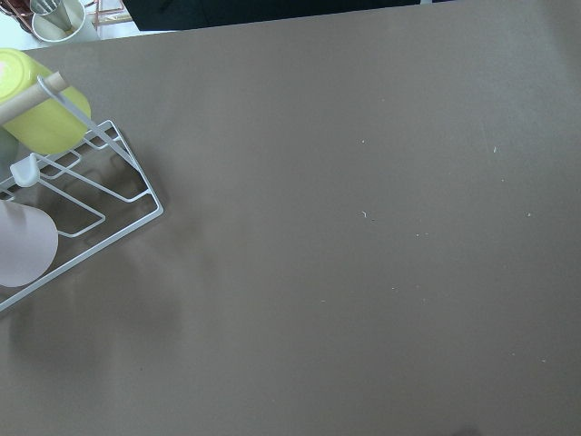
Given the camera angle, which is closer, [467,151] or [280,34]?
[467,151]

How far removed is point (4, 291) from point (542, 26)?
70.2 centimetres

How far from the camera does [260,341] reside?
1.444ft

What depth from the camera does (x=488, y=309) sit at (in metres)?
0.434

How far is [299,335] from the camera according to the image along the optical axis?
43.9cm

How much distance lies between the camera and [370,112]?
49.7 cm

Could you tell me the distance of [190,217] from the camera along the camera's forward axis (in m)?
0.479

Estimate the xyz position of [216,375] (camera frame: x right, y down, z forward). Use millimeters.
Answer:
(-77, 160, 435)

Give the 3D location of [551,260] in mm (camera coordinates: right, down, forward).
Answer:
(273, 42, 442)

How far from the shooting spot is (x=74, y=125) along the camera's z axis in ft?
1.307

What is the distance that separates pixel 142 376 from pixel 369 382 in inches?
9.23

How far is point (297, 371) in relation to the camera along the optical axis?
0.430 metres

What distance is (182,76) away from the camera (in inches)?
20.64

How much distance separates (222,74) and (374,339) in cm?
35.8

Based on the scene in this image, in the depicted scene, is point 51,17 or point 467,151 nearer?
point 467,151

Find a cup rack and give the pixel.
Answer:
[82, 195]

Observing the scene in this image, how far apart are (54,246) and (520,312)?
0.460m

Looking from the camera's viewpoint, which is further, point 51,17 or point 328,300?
point 51,17
